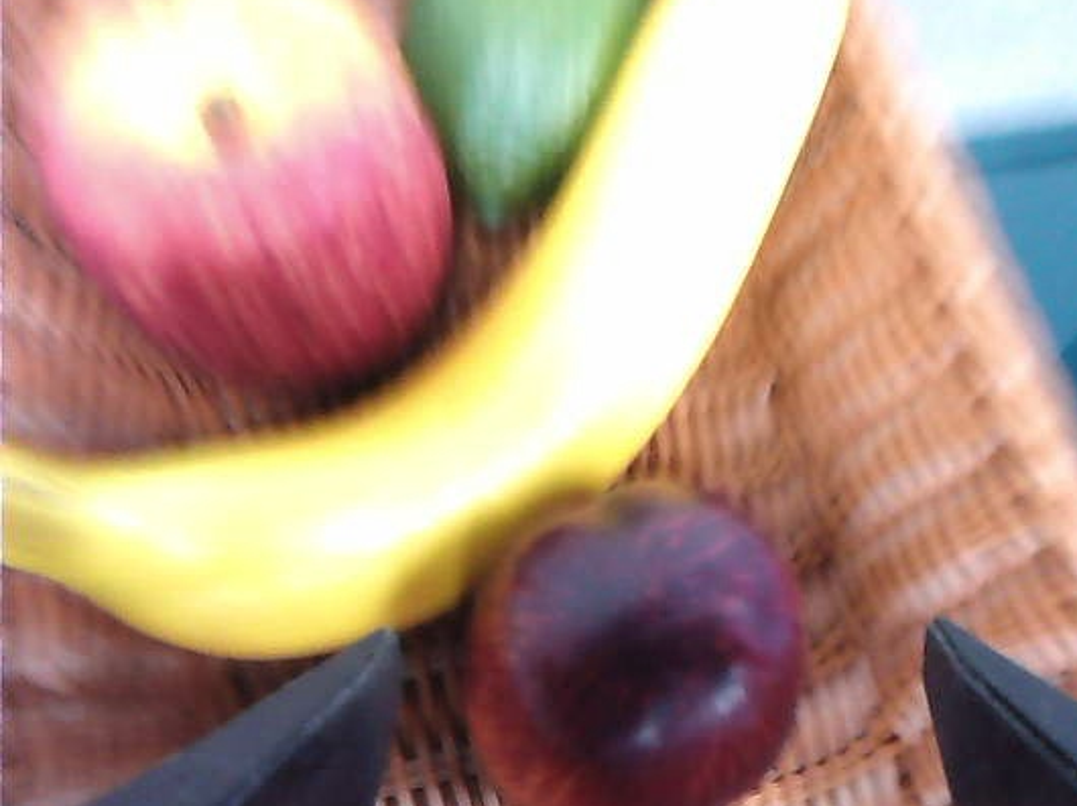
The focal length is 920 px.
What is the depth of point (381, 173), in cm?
16.8
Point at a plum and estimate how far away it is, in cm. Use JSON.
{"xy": [632, 660], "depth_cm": 14.1}
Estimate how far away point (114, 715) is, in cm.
15.8
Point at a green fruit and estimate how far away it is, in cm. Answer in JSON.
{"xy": [519, 51], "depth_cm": 19.9}
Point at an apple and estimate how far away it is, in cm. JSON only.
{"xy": [232, 165], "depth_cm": 16.0}
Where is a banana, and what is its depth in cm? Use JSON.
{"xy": [549, 325], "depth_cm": 18.3}
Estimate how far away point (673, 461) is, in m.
0.22
